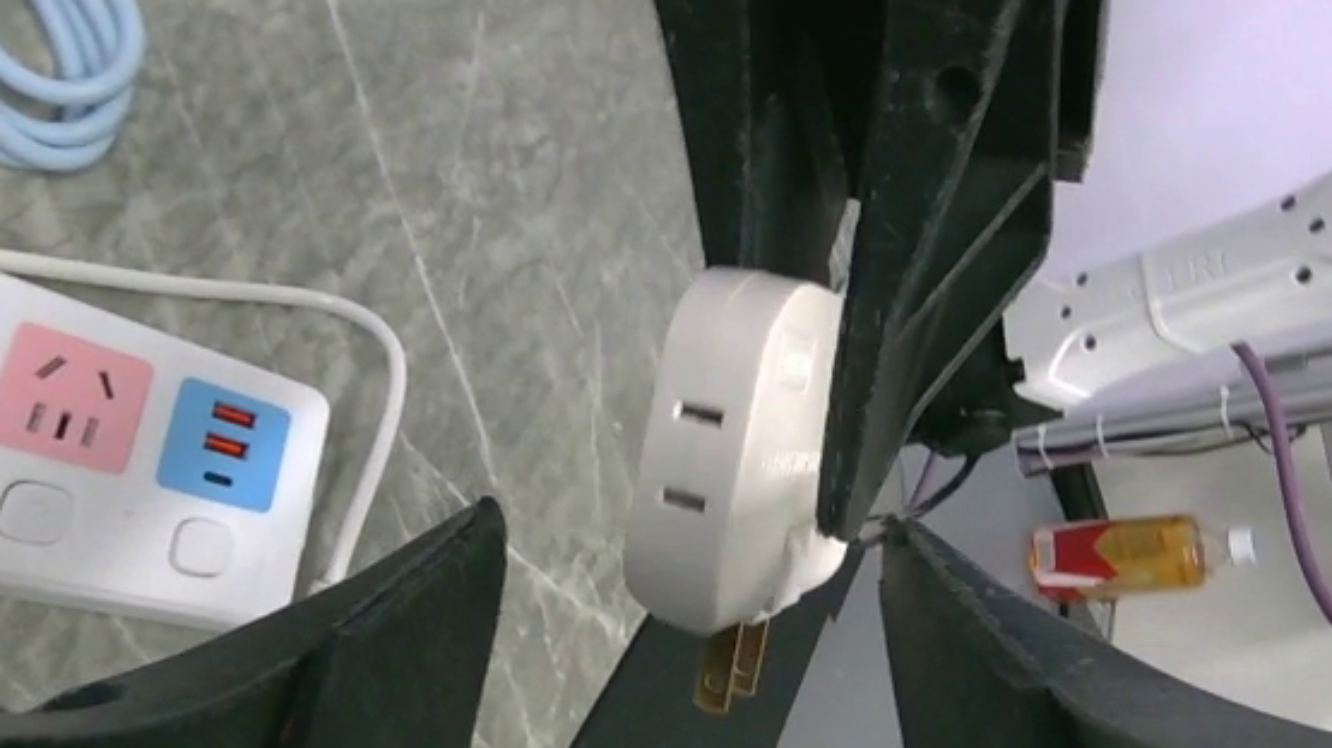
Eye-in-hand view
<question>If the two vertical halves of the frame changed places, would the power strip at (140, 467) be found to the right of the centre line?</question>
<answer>yes</answer>
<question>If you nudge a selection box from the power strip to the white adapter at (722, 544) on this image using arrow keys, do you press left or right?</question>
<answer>right</answer>
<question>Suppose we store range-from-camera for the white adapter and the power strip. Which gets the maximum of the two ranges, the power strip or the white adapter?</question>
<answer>the power strip</answer>
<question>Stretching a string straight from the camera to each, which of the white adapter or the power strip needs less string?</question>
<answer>the white adapter</answer>
